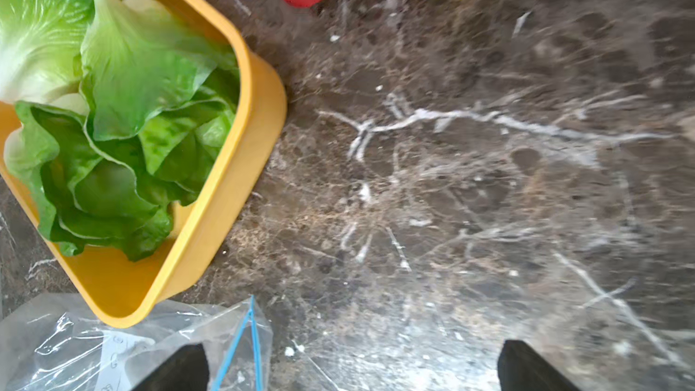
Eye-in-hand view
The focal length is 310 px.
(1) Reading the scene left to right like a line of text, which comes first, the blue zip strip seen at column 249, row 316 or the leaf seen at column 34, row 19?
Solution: the leaf
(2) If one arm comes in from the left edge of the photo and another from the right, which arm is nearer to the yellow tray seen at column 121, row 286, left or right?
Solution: left
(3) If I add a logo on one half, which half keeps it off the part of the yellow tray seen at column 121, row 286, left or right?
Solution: right
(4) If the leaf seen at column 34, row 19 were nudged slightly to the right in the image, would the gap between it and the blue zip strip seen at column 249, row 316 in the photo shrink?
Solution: yes
